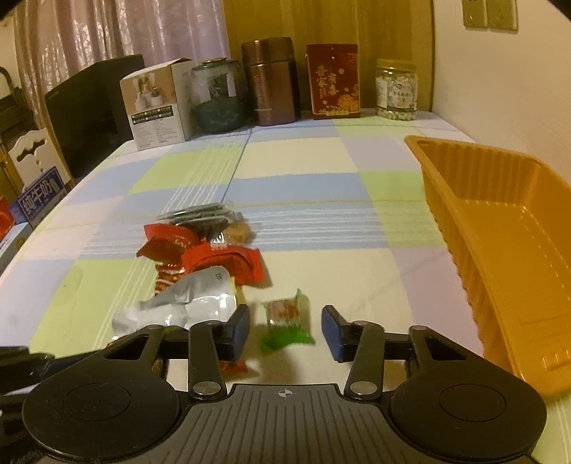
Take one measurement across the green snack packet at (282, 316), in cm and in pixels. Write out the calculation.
True size: about 3.0 cm
Edges: (279, 300), (288, 345)
Size in the image = sqrt((288 - 279)^2 + (345 - 300)^2) = 46 px
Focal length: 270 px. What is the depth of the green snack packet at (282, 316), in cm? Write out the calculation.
Distance = focal length * true size / size in the image = 270 * 3.0 / 46 = 17.6 cm
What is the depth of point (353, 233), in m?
0.242
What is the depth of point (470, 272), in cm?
15.1
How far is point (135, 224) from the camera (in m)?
0.300
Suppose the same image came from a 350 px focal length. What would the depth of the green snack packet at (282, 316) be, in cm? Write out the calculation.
Distance = focal length * true size / size in the image = 350 * 3.0 / 46 = 22.8 cm
